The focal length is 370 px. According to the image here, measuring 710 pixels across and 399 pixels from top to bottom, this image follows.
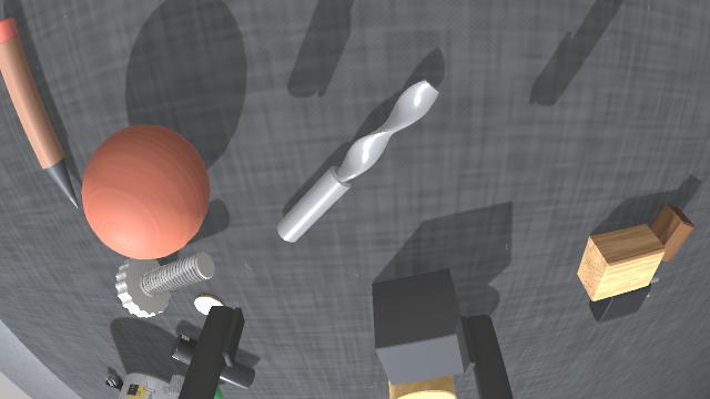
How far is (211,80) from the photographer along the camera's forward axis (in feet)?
0.485

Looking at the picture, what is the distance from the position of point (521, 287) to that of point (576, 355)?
0.156 meters

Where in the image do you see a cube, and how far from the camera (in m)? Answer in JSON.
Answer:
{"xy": [417, 327], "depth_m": 0.186}

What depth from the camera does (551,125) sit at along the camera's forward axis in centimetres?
16.0

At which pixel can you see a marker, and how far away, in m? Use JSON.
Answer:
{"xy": [31, 108], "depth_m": 0.135}

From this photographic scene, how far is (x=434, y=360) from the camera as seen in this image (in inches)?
7.52

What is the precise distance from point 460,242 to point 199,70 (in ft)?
0.535

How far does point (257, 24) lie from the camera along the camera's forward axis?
135 mm

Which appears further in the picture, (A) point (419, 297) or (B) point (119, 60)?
(A) point (419, 297)

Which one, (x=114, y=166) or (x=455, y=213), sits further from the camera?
(x=455, y=213)

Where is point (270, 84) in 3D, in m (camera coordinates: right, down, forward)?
(-0.037, -0.049, 0.150)

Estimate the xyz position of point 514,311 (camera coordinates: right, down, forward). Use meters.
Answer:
(0.117, 0.083, 0.244)

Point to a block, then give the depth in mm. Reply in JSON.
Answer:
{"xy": [619, 262], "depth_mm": 179}

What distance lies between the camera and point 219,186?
180 mm

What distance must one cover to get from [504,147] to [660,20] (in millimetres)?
113

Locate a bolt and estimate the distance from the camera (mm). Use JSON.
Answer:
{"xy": [162, 279], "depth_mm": 185}

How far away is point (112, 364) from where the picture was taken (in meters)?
0.308

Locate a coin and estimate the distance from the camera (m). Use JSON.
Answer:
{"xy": [205, 303], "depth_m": 0.232}

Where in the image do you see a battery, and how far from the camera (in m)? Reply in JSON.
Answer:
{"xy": [231, 375], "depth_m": 0.263}

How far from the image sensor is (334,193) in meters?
0.167

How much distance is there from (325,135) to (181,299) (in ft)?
0.538

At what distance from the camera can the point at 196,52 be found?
0.140 metres
